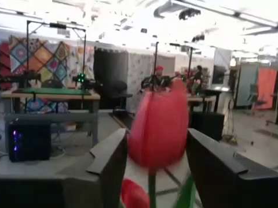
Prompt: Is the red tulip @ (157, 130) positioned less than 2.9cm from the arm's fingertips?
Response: Yep

